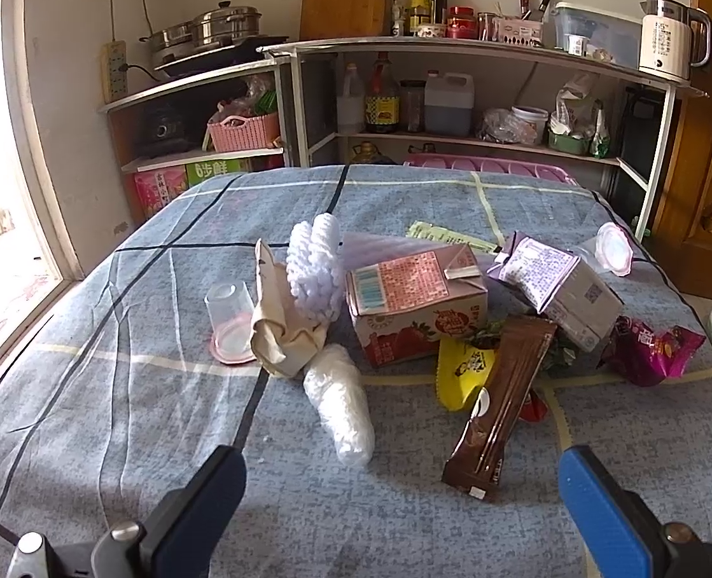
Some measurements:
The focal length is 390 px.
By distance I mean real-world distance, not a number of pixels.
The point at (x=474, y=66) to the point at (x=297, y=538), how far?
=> 141.2 cm
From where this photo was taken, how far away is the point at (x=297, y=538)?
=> 13.9 cm
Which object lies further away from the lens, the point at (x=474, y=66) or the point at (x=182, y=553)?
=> The point at (x=474, y=66)
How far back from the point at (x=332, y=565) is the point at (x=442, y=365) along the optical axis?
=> 6.2 cm
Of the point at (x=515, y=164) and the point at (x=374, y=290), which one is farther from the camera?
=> The point at (x=515, y=164)
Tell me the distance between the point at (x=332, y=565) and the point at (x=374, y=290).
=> 13.3 cm
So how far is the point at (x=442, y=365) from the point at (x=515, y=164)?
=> 115.0 cm
